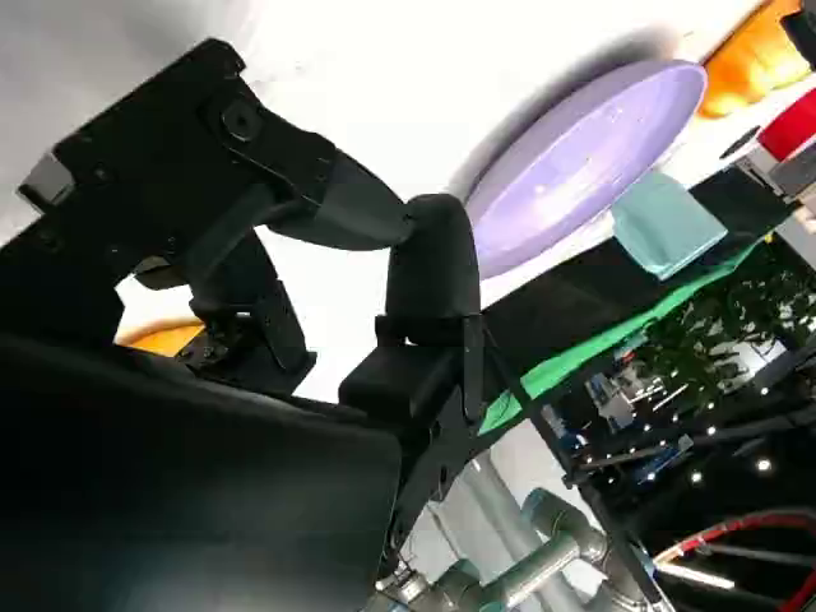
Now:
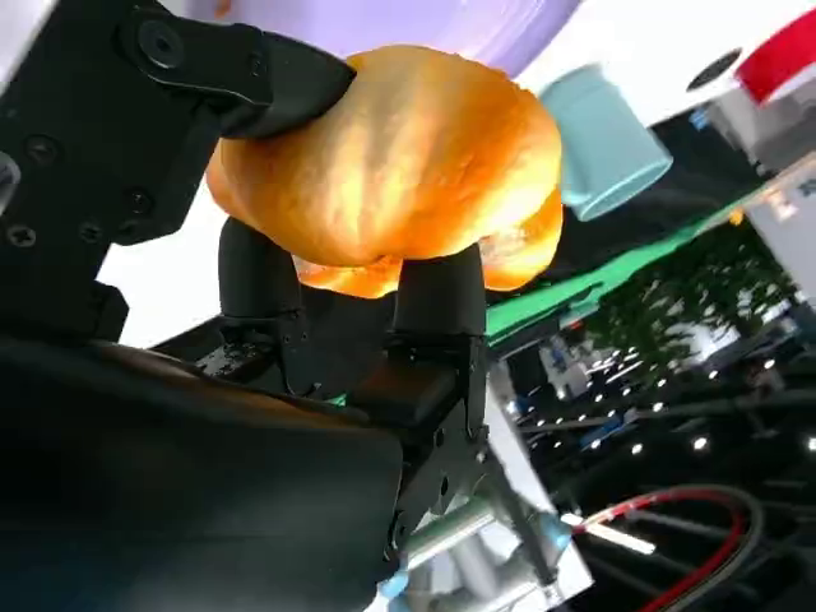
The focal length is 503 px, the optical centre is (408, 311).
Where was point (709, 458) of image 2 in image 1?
[777, 480]
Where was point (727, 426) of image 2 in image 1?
[790, 444]
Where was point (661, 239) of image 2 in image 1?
[706, 272]
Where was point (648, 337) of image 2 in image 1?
[692, 359]
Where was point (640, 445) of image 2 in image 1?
[699, 474]
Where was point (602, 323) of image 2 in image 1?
[644, 350]
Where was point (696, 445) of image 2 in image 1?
[761, 467]
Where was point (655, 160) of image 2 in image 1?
[718, 233]
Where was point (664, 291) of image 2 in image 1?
[702, 312]
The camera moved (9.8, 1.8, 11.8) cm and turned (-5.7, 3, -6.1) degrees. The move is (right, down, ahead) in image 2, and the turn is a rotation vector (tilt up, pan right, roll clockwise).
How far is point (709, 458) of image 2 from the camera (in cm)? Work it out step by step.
Match in image 1: (777, 480)
Lens distortion: small
Without the rotation = (777, 480) rotated by (5.7, -3, 6.1) degrees = (712, 455)
Shift in x = 712 - 709 = 3 px, too small to triangulate
Depth ≈ 443.1 cm
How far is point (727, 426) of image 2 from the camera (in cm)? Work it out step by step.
Match in image 1: (790, 444)
Lens distortion: small
Without the rotation = (790, 444) rotated by (5.7, -3, 6.1) degrees = (729, 424)
Shift in x = 729 - 727 = 2 px, too small to triangulate
Depth ≈ 434.2 cm
